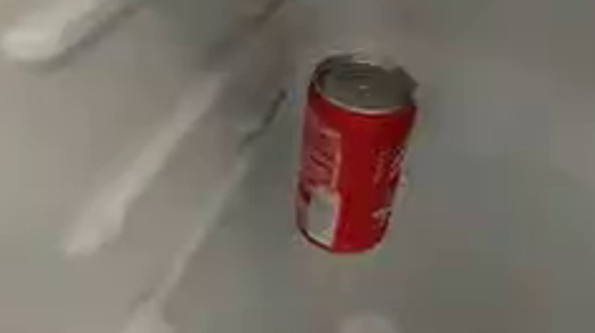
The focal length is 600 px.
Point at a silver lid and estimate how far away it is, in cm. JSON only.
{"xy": [356, 81], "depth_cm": 30.9}
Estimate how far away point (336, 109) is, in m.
0.298
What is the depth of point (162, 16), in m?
0.256
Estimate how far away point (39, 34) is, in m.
0.178
